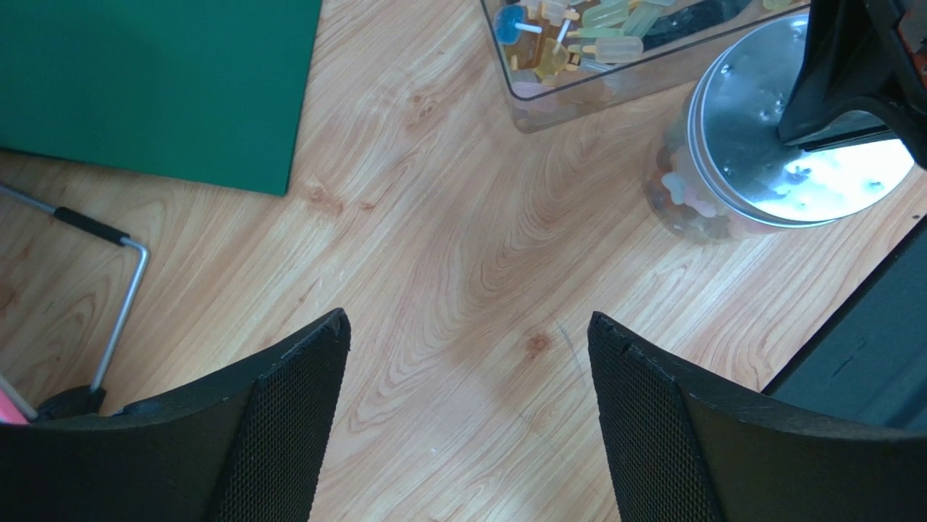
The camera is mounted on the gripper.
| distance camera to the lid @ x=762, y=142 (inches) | 7.5 |
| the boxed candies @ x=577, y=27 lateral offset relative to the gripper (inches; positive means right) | +2.5 |
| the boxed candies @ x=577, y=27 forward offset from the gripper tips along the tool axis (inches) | 8.2 |
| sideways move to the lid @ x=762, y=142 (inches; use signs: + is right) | +4.7 |
